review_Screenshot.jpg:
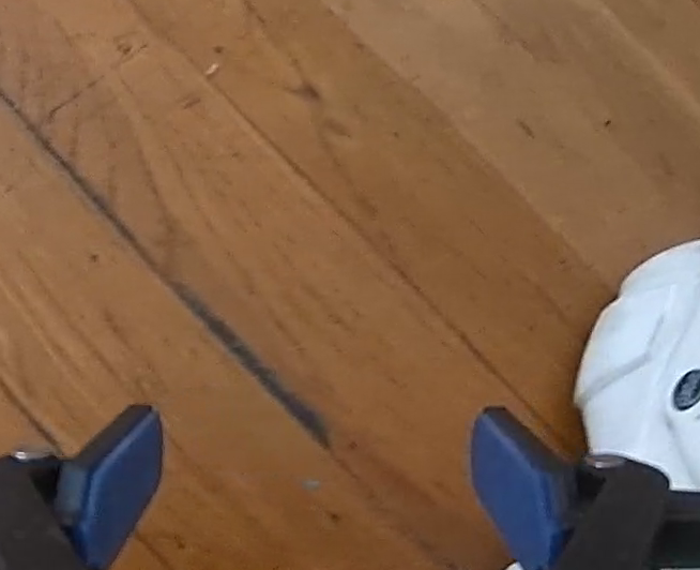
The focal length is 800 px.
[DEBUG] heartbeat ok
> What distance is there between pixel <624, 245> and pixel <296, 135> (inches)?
5.4 in.
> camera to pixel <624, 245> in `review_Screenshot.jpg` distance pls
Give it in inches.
11.9 in.
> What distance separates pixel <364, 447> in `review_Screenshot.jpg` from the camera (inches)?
9.7 in.
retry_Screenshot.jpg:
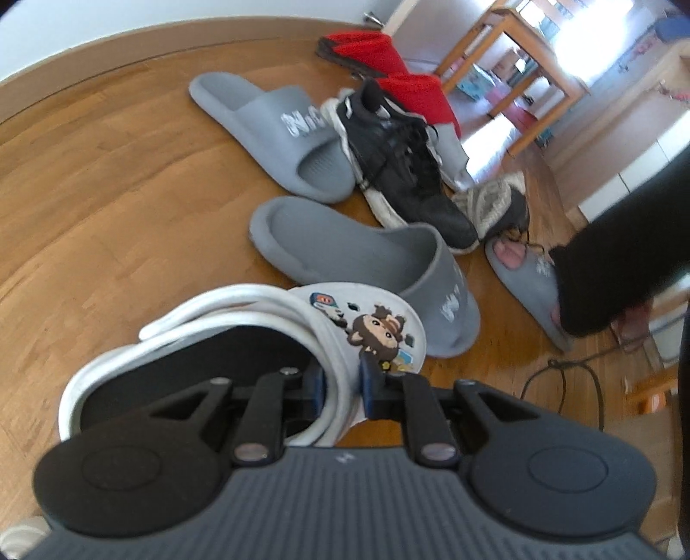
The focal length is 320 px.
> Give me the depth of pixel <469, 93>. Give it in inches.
31.4 in.
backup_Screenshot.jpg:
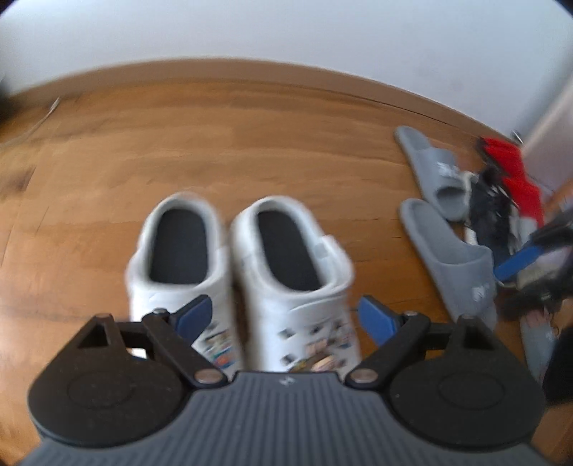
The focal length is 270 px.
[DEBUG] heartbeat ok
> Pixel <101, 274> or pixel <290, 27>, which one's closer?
Pixel <101, 274>.
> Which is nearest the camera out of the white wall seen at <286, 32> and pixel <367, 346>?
Pixel <367, 346>.
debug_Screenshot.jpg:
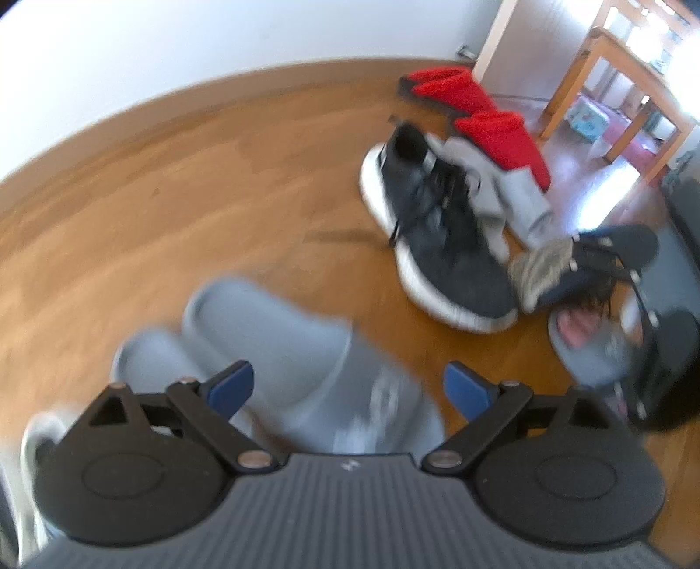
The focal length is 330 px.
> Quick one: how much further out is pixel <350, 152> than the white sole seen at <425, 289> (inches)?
4.7 in.
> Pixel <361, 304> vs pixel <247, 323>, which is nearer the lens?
Pixel <247, 323>.
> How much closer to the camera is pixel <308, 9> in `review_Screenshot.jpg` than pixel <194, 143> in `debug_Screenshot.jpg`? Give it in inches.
2.7 in.
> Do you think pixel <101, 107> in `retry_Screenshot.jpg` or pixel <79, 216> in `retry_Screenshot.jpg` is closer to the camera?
Pixel <79, 216> in `retry_Screenshot.jpg`.
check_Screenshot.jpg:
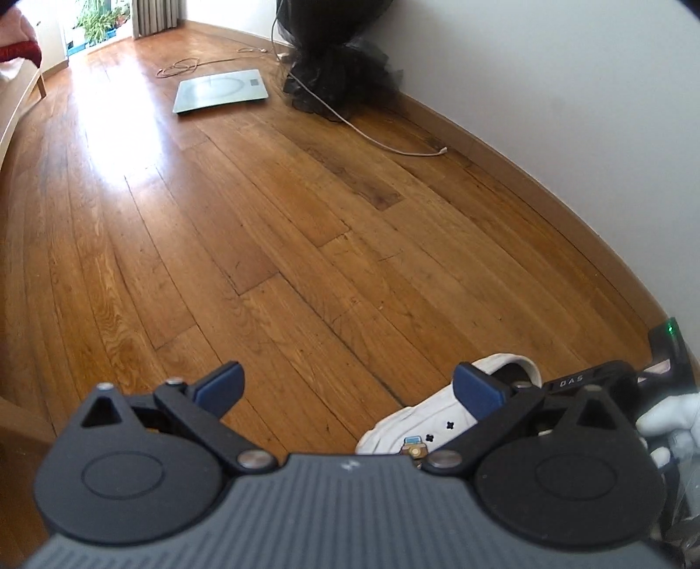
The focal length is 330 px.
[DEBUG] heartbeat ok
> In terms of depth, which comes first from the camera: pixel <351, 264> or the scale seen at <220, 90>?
Pixel <351, 264>.
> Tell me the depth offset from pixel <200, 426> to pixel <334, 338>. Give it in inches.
12.2 in.
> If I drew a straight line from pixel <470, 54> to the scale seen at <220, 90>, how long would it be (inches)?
23.9 in.
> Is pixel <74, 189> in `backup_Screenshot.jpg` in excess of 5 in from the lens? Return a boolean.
True
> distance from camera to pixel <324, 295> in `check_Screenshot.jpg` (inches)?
16.1 in.
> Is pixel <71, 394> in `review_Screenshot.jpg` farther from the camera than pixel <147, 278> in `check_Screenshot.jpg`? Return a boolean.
False
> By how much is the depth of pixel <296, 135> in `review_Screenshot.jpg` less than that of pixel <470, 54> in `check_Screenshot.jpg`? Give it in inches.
9.7 in.
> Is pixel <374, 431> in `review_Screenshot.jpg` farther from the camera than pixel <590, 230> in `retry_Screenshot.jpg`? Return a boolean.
False
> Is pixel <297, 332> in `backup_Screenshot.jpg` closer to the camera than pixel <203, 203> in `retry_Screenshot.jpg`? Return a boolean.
True
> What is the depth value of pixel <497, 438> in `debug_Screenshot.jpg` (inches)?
2.6 in.
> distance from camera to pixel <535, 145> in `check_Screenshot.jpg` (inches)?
21.3 in.
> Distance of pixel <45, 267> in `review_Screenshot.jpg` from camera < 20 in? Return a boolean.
True
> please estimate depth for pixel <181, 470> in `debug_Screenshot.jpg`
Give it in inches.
2.0 in.
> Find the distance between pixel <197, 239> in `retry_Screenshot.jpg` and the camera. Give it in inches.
8.8 in.
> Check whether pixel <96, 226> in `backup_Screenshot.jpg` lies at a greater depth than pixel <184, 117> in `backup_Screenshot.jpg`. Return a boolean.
False
